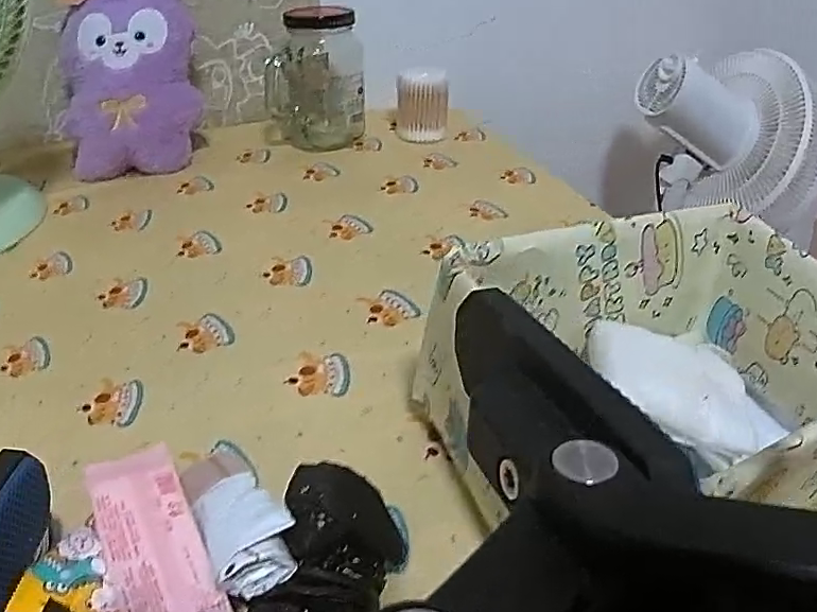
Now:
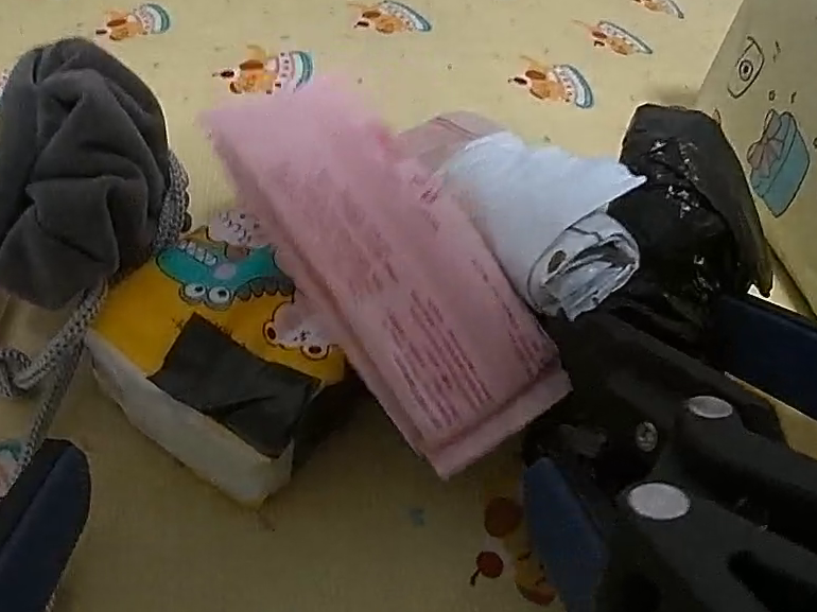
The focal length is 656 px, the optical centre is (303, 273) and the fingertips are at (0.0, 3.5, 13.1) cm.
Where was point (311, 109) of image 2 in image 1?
[124, 467]
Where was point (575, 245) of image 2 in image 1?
[242, 561]
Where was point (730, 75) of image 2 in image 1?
[427, 368]
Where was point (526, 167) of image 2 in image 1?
[238, 506]
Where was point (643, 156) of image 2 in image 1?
[297, 497]
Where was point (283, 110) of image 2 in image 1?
[109, 466]
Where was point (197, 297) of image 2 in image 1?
[52, 589]
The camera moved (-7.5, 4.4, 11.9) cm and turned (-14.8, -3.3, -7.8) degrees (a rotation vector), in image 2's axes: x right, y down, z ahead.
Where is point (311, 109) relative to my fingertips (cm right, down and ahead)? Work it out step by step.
Same point in image 1: (124, 467)
Lens distortion: too large to triangulate
Depth ≈ 14.7 cm
Right of the camera = (x − centre x) × depth ÷ focal length = (311 − 303) × 14.7 ÷ 656 = 0.2 cm
Down from the camera = (y − centre y) × depth ÷ focal length = (109 − 273) × 14.7 ÷ 656 = -3.7 cm
From the fingertips = (right, down, depth) − fingertips = (0.2, -3.7, 14.7) − (0.0, 3.5, 13.1) = (0.2, -7.2, 1.6) cm
Would closing now pinch that exact spot? no
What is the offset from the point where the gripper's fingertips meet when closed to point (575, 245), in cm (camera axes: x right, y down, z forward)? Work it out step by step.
Same point in image 1: (242, 561)
Lens distortion: too large to triangulate
Depth ≈ 12.4 cm
Right of the camera ≈ 5.5 cm
Down from the camera ≈ -0.6 cm
From the fingertips = (right, down, depth) − fingertips = (5.5, -0.6, 12.4) − (0.0, 3.5, 13.1) = (5.5, -4.1, -0.7) cm
Would closing now pinch that exact spot? no
